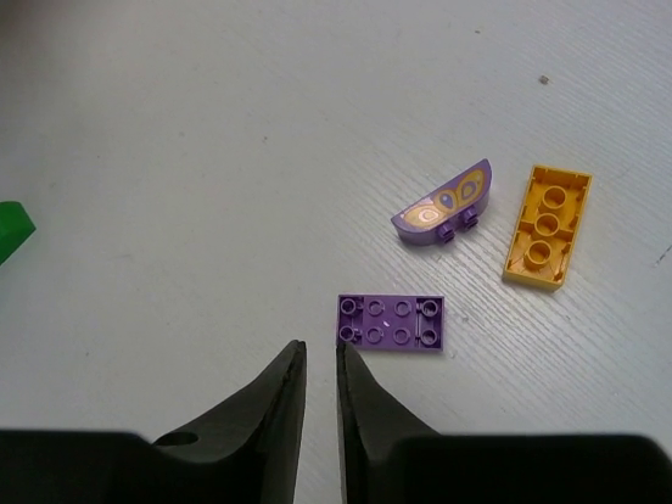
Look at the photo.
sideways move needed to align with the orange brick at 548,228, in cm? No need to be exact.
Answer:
right by 12 centimeters
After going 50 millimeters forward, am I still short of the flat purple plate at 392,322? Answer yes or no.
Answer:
yes
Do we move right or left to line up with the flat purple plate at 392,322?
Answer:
right
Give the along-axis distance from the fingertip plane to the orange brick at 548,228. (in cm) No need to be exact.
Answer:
12 centimeters
